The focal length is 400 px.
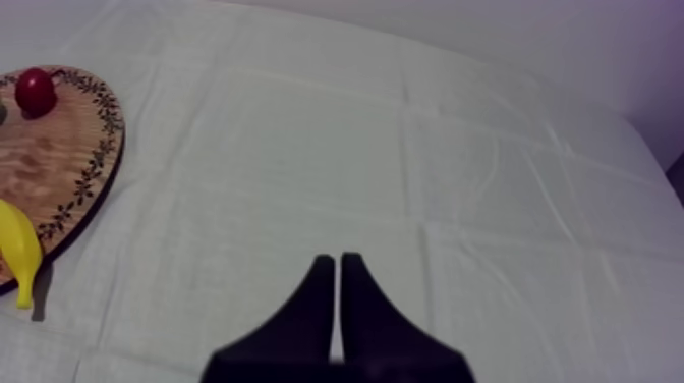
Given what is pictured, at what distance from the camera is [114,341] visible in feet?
0.72

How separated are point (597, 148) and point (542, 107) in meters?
0.12

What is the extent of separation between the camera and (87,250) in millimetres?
259

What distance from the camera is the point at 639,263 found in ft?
1.29

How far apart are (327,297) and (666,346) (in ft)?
1.47

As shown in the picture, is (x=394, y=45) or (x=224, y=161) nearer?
(x=224, y=161)

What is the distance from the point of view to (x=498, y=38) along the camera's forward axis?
1.968 feet

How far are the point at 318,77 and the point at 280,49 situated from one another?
0.259ft

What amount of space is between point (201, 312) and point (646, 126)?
89.5cm

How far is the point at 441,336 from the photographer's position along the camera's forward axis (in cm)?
28.3

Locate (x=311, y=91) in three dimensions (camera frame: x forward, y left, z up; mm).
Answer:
(453, 49, 120)

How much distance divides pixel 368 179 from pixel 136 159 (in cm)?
22.4

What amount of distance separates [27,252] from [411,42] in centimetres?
58.1

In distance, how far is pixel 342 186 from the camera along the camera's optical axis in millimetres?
364

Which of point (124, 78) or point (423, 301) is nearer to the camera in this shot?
point (423, 301)

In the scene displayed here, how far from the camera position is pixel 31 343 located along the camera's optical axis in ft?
0.65

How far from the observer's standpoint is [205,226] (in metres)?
0.30

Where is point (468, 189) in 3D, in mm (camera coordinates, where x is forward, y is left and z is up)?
(402, -120, 3)

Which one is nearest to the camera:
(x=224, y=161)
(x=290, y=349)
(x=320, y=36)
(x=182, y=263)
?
(x=290, y=349)

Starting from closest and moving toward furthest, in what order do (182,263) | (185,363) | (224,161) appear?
(185,363) → (182,263) → (224,161)

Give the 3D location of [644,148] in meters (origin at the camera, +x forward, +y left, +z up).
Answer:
(0.610, -0.563, 0.087)

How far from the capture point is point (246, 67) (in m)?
0.46

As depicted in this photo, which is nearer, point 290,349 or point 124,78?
point 290,349
